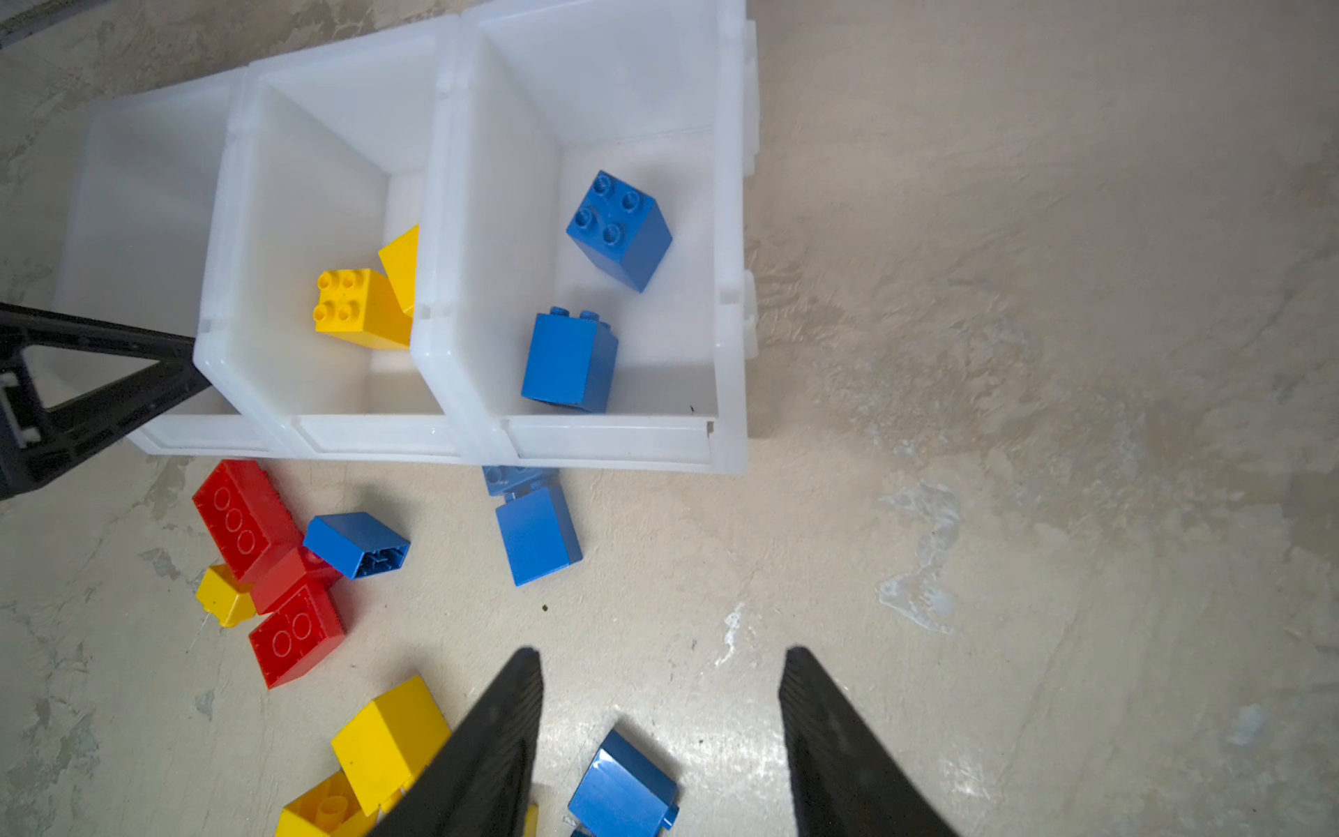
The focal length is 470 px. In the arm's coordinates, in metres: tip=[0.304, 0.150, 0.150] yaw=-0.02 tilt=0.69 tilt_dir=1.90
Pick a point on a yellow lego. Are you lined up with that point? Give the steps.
Yellow lego: pixel (397, 734)
Going straight down, the gripper lands at: (734, 575)
Error right in the image ≈ -0.163 m
Error up in the image ≈ -0.071 m
Image right, in the arm's axes = (cos(yaw), sin(yaw)) = (cos(-0.02), sin(-0.02)) = (1.000, -0.020)
Image up, in the arm's axes = (-sin(yaw), cos(yaw)) = (0.020, 1.000)
Move = error right · image right + error up · image up = -0.163 · (1.000, -0.020) + (-0.071) · (0.020, 1.000) = (-0.164, -0.068) m
Target = tip + move = (0.304, 0.150) + (-0.164, -0.068) = (0.140, 0.082) m
Length of the move = √((-0.164)² + (-0.068)²) = 0.178 m
Lined up (within 0.02 m)? 0.178 ≥ 0.02, so no
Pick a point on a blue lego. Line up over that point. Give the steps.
Blue lego: pixel (621, 231)
Going straight down, the gripper lands at: (734, 575)
Error right in the image ≈ -0.041 m
Error up in the image ≈ 0.144 m
Image right, in the arm's axes = (cos(yaw), sin(yaw)) = (cos(-0.02), sin(-0.02)) = (1.000, -0.020)
Image up, in the arm's axes = (-sin(yaw), cos(yaw)) = (0.020, 1.000)
Move = error right · image right + error up · image up = -0.041 · (1.000, -0.020) + 0.144 · (0.020, 1.000) = (-0.038, 0.145) m
Target = tip + move = (0.304, 0.150) + (-0.038, 0.145) = (0.266, 0.295) m
Length of the move = √((-0.038)² + 0.145²) = 0.150 m
Lined up before moving (within 0.02 m)? 0.150 ≥ 0.02, so no
